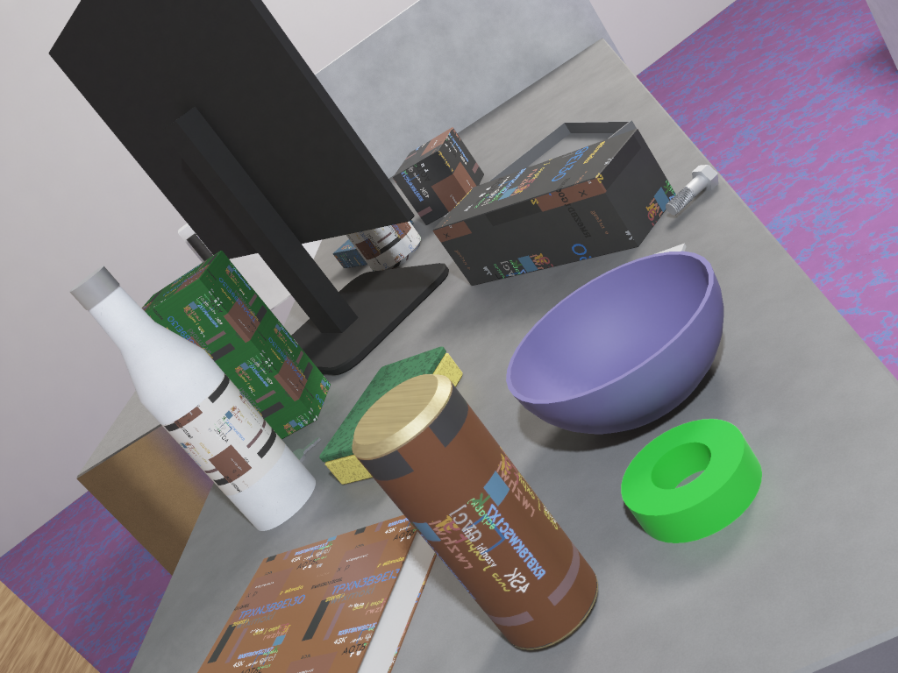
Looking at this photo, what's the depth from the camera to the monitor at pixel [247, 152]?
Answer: 90.5cm
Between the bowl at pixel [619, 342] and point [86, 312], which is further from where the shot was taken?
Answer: point [86, 312]
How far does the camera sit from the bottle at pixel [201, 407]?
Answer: 68.3cm
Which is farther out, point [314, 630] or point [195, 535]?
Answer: point [195, 535]
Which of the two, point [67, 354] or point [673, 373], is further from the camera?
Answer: point [67, 354]
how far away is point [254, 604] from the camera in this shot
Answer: 59.3cm
